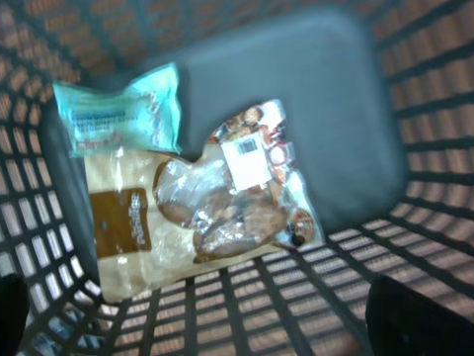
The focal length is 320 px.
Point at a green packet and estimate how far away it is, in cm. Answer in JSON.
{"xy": [128, 119], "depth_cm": 31.5}
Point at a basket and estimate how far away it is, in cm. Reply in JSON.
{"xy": [392, 94], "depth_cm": 32.1}
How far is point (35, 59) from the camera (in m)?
0.259
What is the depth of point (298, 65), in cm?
34.1
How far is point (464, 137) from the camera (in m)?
0.258
